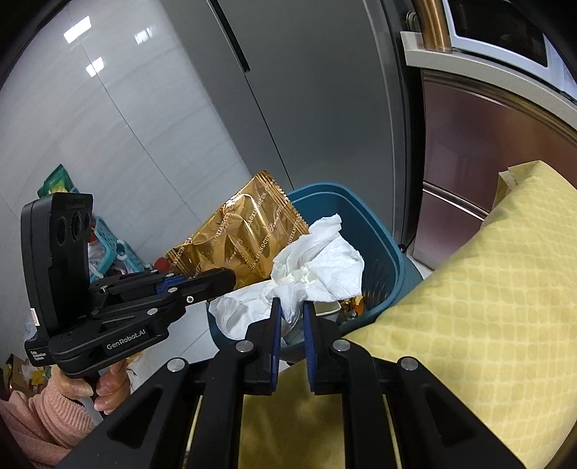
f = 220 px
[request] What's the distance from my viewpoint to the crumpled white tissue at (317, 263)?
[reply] 5.1 inches
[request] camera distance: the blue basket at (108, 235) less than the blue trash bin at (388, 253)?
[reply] nope
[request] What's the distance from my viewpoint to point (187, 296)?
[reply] 5.4 inches
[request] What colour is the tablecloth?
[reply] The tablecloth is yellow.
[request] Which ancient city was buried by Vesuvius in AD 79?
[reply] Pompeii was buried by the eruption of Vesuvius in AD 79.
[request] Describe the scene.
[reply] A black gripper reaches over a bin holding crumpled white material and a shiny wrapper. A table covered with a cloth is on the right, and a tall grey appliance stands behind the bin. Part of a person's hand shows at the lower left.
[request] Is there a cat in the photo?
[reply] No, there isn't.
